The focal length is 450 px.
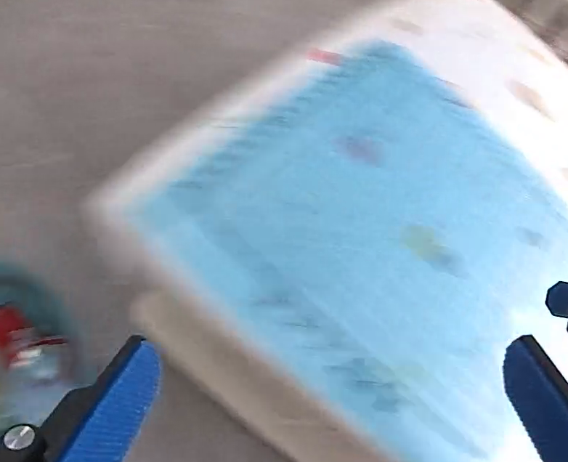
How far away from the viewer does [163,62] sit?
91.3 cm

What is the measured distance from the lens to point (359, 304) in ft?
1.077

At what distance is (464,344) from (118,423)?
0.312 metres

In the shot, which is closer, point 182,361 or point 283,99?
point 283,99

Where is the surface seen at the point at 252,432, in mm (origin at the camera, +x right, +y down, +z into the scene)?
(-55, 311, 647)

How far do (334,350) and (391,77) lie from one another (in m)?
0.293

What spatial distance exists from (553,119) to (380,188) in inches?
12.90

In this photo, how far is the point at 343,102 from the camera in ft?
1.343

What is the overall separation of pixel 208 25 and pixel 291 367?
938mm

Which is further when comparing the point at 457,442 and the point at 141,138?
the point at 141,138

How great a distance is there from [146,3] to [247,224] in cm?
92.1

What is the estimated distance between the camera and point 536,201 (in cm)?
43.2

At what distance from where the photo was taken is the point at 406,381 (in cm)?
31.2

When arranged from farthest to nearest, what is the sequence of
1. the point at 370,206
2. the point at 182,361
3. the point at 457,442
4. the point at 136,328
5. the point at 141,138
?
the point at 141,138 → the point at 136,328 → the point at 182,361 → the point at 370,206 → the point at 457,442

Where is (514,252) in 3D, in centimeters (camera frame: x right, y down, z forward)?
(22.1, 2.1, 39.3)

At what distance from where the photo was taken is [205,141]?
13.84 inches

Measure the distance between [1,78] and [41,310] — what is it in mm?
604

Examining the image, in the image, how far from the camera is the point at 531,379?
0.088m

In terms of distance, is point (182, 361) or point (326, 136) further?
point (182, 361)

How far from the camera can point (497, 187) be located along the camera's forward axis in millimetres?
421

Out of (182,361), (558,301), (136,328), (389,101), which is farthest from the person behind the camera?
(136,328)

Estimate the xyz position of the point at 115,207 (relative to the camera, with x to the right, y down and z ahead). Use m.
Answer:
(-0.122, -0.017, 0.309)

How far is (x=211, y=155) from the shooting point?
34.8 centimetres
